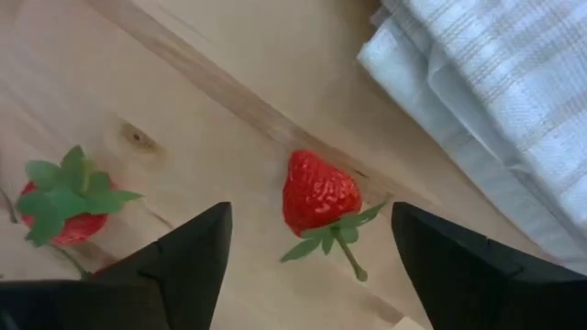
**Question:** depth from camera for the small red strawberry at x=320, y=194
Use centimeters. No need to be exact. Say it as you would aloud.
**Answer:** Eleven centimetres

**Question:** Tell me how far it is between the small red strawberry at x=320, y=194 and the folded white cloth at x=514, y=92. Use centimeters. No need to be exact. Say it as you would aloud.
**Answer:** Seven centimetres

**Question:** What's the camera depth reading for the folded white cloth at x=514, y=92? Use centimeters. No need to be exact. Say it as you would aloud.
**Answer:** Ten centimetres

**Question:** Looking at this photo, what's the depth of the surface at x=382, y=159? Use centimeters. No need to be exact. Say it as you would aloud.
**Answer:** Thirteen centimetres

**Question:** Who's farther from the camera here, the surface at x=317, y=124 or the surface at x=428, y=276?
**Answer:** The surface at x=317, y=124

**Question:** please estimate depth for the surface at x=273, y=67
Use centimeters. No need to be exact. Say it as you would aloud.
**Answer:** Thirteen centimetres

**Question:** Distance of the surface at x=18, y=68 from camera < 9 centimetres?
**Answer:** No

